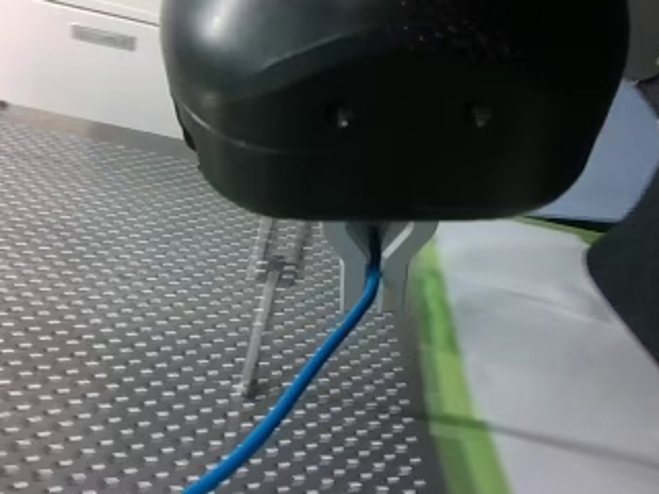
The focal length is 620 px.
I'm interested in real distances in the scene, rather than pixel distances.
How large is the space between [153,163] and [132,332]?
0.32m

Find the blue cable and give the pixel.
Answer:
(295,396)

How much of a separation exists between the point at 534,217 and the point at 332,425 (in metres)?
0.59

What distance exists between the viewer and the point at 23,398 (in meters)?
0.42

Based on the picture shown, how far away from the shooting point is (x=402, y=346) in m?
0.58

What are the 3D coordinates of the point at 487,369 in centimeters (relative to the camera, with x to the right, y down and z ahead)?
(14.8, 11.5, 58.7)

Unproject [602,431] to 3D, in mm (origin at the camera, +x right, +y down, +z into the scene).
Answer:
(243, 165, 557)

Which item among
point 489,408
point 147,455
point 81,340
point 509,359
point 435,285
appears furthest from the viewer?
point 435,285

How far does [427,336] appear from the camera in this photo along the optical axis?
1.980 ft

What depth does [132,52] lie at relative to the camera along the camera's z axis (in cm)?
123.1

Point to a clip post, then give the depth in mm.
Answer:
(260, 330), 453 mm

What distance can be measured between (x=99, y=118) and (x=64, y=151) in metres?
0.59

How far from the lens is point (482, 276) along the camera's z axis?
74.4 centimetres

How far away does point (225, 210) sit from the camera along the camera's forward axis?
2.356ft

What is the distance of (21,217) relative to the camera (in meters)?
0.61

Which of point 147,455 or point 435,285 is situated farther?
point 435,285

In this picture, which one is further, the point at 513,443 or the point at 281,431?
the point at 513,443

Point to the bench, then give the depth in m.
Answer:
[38,309], 0.503 m

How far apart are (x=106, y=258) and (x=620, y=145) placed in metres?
0.89

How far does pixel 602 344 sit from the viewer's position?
69.9 cm
